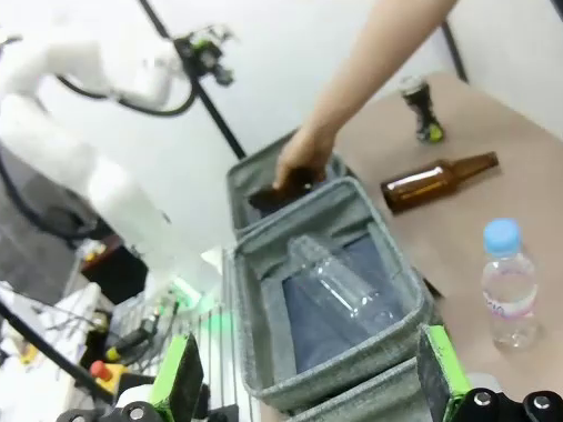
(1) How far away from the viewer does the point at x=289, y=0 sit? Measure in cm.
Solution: 124
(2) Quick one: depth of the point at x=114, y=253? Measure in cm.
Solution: 233
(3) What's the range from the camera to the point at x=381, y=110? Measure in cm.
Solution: 97
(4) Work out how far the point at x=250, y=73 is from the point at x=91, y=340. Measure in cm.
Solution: 101
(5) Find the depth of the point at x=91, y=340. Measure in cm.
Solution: 101
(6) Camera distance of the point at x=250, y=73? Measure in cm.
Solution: 137
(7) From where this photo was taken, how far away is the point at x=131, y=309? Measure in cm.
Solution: 113
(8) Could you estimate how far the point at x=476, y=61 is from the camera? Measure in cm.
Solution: 147
